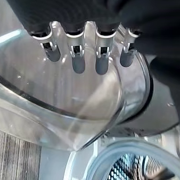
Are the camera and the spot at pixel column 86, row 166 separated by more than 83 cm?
No
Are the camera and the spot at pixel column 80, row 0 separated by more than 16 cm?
No
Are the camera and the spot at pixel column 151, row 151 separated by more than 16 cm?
Yes
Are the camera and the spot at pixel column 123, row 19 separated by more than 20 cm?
No
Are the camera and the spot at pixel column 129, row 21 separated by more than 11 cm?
No
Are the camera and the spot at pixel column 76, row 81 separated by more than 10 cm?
Yes
